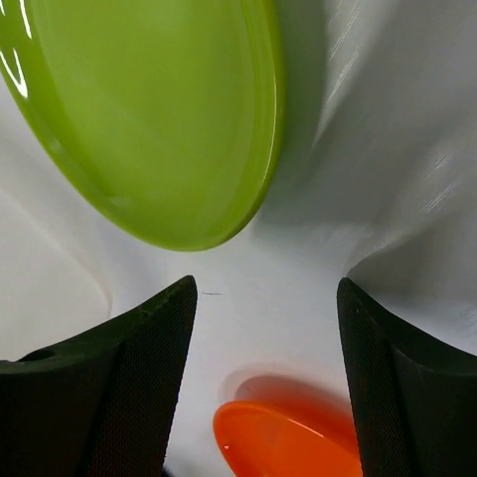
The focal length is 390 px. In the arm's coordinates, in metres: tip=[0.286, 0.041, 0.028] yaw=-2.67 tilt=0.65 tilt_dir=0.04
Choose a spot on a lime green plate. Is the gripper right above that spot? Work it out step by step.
Lime green plate: pixel (151, 98)
Spot straight below the gripper: (289, 263)
Gap right in the picture ~ -0.059 m
Gap up in the picture ~ 0.059 m
Picture right, in the arm's axes = (cos(yaw), sin(yaw)) = (cos(-2.67), sin(-2.67)) = (-0.891, -0.454)
Picture up, in the arm's axes = (-sin(yaw), cos(yaw)) = (0.454, -0.891)
Move = gap right * picture right + gap up * picture up = -0.059 * (-0.891, -0.454) + 0.059 * (0.454, -0.891) = (0.079, -0.026) m
Goal = tip + move = (0.286, 0.041) + (0.079, -0.026) = (0.365, 0.015) m
Distance to move = sqrt(0.079**2 + (-0.026)**2) = 0.083 m
Lined up (within 0.02 m)? 0.083 >= 0.02, so no
